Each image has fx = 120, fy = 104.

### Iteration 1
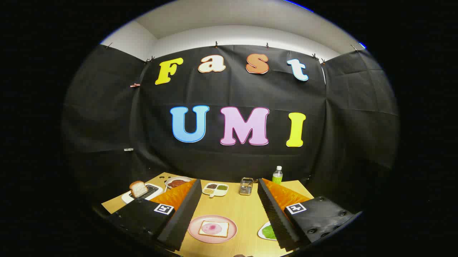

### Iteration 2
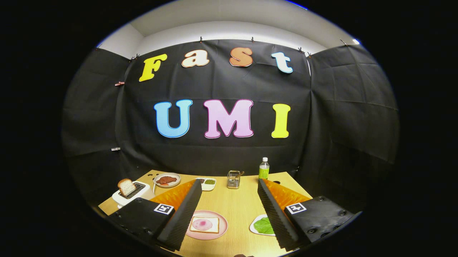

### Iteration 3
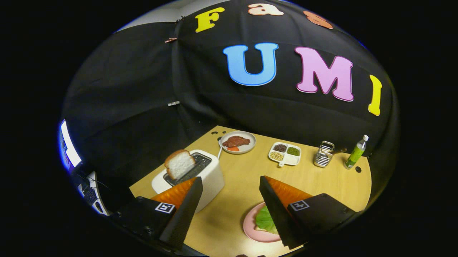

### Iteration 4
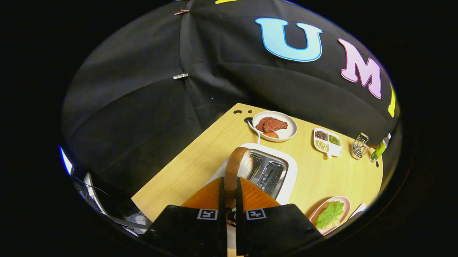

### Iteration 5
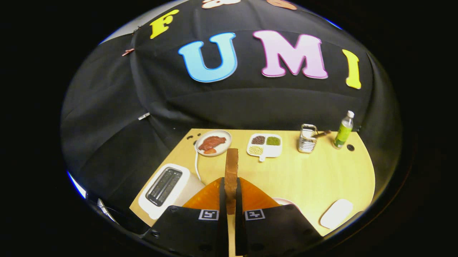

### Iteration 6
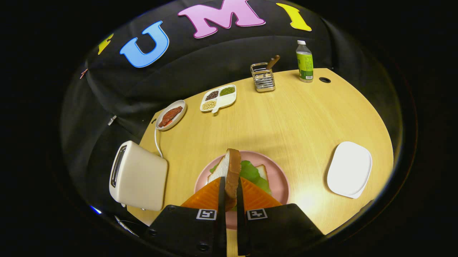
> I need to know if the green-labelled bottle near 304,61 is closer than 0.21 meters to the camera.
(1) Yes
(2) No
(2) No
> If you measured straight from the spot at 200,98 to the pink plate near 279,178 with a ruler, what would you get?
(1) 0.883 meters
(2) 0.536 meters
(2) 0.536 meters
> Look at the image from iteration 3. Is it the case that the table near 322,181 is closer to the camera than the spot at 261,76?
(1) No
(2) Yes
(2) Yes
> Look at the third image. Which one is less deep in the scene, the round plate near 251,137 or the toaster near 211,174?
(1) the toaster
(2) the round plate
(1) the toaster
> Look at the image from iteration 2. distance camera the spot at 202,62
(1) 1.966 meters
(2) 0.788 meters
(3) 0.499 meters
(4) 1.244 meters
(2) 0.788 meters
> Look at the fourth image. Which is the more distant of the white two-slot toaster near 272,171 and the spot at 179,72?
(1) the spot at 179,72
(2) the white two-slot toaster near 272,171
(1) the spot at 179,72
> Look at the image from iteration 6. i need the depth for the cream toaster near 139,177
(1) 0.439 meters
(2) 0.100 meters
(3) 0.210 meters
(3) 0.210 meters
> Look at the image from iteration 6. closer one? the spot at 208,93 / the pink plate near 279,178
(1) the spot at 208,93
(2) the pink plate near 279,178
(2) the pink plate near 279,178
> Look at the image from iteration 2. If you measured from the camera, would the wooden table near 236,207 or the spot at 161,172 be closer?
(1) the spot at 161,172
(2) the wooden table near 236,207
(2) the wooden table near 236,207
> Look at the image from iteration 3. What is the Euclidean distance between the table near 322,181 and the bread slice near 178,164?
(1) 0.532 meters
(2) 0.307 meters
(1) 0.532 meters
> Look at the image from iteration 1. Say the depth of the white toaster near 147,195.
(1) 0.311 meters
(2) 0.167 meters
(1) 0.311 meters
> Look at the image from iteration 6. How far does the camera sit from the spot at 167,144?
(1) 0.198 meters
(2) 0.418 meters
(2) 0.418 meters
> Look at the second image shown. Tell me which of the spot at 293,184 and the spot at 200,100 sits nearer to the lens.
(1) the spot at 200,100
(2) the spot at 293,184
(2) the spot at 293,184
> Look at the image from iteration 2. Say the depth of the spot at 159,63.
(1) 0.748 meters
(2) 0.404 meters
(1) 0.748 meters
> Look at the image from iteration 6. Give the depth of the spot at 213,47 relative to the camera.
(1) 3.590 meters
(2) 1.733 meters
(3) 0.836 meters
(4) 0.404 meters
(4) 0.404 meters
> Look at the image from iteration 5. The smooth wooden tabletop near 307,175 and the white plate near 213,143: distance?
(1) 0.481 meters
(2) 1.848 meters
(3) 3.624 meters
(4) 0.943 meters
(1) 0.481 meters
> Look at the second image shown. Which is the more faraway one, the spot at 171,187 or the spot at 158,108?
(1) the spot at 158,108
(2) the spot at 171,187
(1) the spot at 158,108
